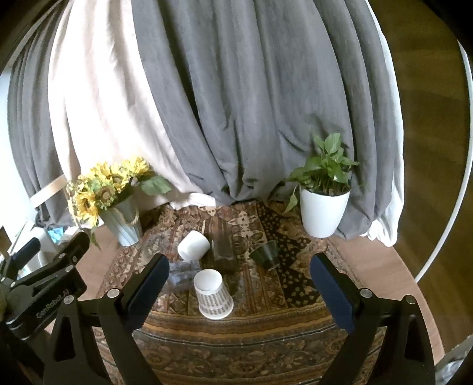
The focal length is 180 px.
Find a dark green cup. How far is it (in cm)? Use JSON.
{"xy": [266, 253], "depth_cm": 39.5}
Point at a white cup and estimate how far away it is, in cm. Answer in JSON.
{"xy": [194, 245], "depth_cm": 43.8}
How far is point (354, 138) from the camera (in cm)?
36.9
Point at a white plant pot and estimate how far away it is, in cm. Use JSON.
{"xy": [323, 212], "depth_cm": 42.0}
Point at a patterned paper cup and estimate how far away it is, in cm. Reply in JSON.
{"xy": [213, 296], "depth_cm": 28.4}
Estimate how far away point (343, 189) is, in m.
0.403
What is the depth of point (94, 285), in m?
0.370
